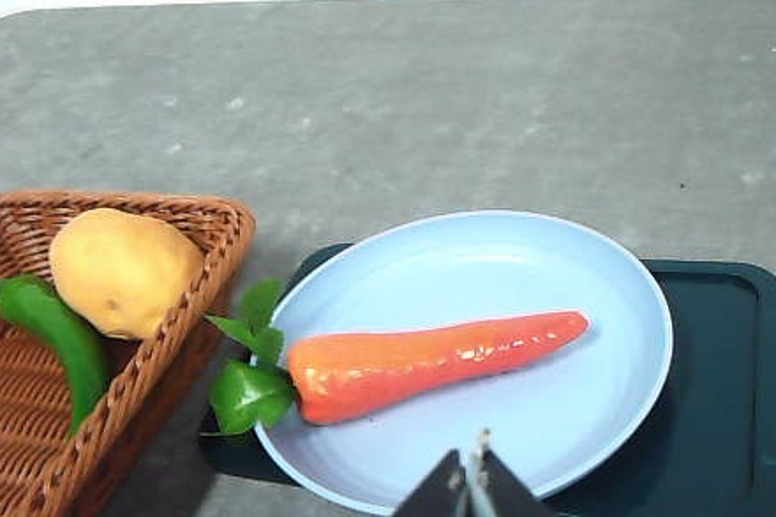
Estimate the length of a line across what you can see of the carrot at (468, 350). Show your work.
Actual size ~ 13.8 cm
Edge pixels: (294, 385), (590, 326)
Size in the image = sqrt((590 - 294)**2 + (385 - 326)**2) = 302 px
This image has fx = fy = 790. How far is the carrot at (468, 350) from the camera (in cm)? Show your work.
Distance from the camera = focal length * actual size / size in the image = 790 * 13.8 / 302 = 36.1 cm
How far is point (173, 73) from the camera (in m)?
0.716
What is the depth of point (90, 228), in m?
0.395
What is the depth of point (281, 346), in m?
0.369
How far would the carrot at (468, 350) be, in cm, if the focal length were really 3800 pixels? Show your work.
Distance from the camera = focal length * actual size / size in the image = 3800 * 13.8 / 302 = 173.6 cm
